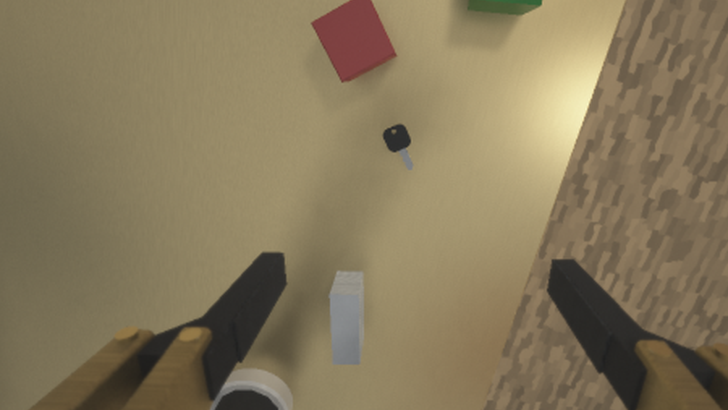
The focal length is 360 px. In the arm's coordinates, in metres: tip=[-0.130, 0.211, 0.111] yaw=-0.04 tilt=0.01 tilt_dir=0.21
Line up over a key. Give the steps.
Key: at (398, 143)
Where the gripper would land: (408, 152)
Offset right in the image ≈ -0.008 m
Offset up in the image ≈ 0.008 m
Image right, in the arm's axes = (cos(yaw), sin(yaw)) = (cos(-0.04), sin(-0.04)) = (0.999, -0.040)
Image up, in the arm's axes = (-sin(yaw), cos(yaw)) = (0.040, 0.999)
Move = offset right * image right + offset up * image up = -0.008 * (0.999, -0.040) + 0.008 * (0.040, 0.999) = (-0.008, 0.008) m
Target = tip + move = (-0.130, 0.211) + (-0.008, 0.008) = (-0.138, 0.219) m
Distance to move = sqrt((-0.008)^2 + 0.008^2) = 0.011 m
Already lined up (within 0.02 m)? 0.011 < 0.02, so yes
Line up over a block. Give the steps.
Block: at (355, 38)
Where the gripper would land: (408, 152)
Offset right in the image ≈ -0.041 m
Offset up in the image ≈ 0.090 m
Image right, in the arm's axes = (cos(yaw), sin(yaw)) = (cos(-0.04), sin(-0.04)) = (0.999, -0.040)
Image up, in the arm's axes = (-sin(yaw), cos(yaw)) = (0.040, 0.999)
Move = offset right * image right + offset up * image up = -0.041 * (0.999, -0.040) + 0.090 * (0.040, 0.999) = (-0.037, 0.092) m
Target = tip + move = (-0.130, 0.211) + (-0.037, 0.092) = (-0.167, 0.303) m
Distance to move = sqrt((-0.037)^2 + 0.092^2) = 0.099 m
Already lined up (within 0.02 m)? 0.099 >= 0.02, so no
